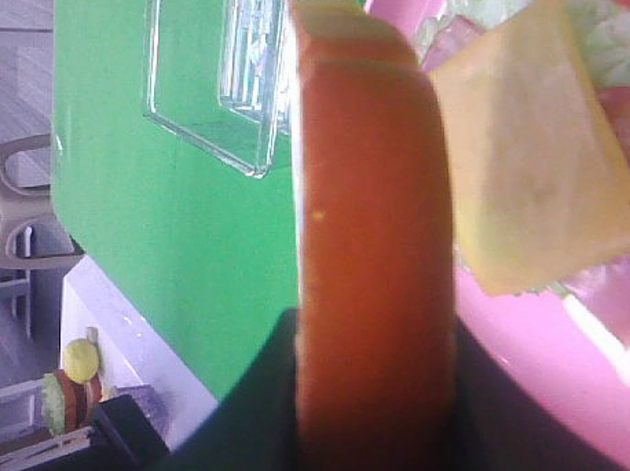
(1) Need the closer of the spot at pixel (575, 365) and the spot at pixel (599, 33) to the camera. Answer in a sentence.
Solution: The nearer to the camera, of the spot at pixel (575, 365) and the spot at pixel (599, 33), is the spot at pixel (599, 33).
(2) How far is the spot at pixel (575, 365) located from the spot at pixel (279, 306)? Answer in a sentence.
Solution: Measured in 3D, the distance from the spot at pixel (575, 365) to the spot at pixel (279, 306) is 8.1 inches.
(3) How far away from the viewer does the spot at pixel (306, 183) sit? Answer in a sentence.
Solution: The z-distance from the camera to the spot at pixel (306, 183) is 3.1 inches.
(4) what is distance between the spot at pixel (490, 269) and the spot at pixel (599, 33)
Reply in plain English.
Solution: Straight-line distance, the spot at pixel (490, 269) to the spot at pixel (599, 33): 3.5 inches.
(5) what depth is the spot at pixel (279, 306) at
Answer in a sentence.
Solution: Looking through the camera, the spot at pixel (279, 306) is about 16.7 inches away.
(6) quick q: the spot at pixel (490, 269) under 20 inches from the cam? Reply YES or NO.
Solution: YES.
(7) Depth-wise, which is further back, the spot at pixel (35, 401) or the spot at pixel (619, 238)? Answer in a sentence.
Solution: For the spot at pixel (35, 401) versus the spot at pixel (619, 238), the deeper object is the spot at pixel (35, 401).
